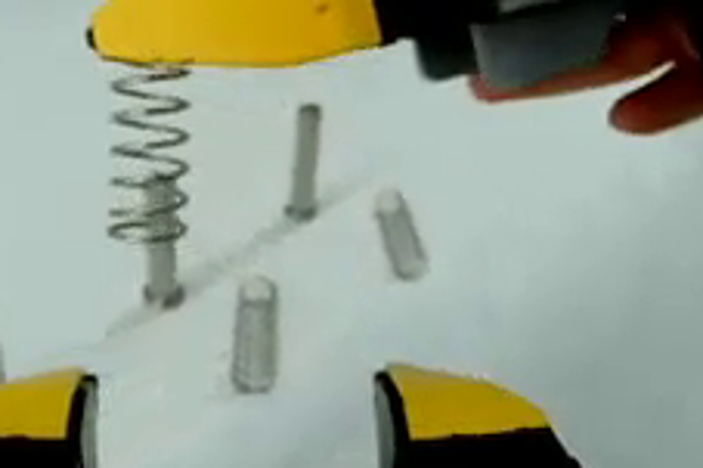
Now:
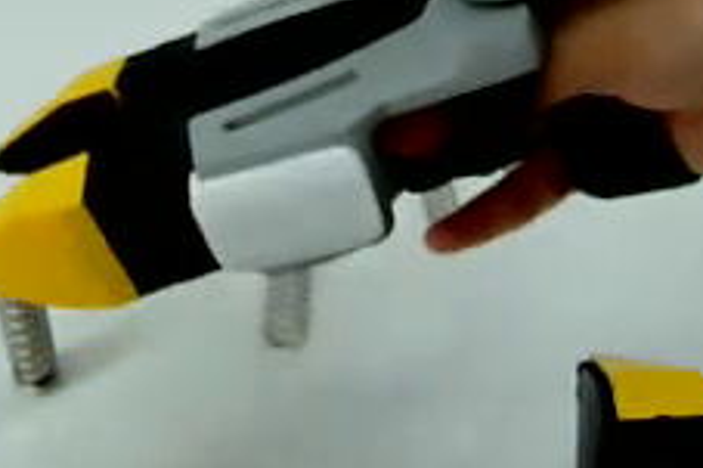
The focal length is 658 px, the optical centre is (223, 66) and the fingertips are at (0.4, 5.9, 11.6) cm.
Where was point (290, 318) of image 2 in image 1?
[255, 359]
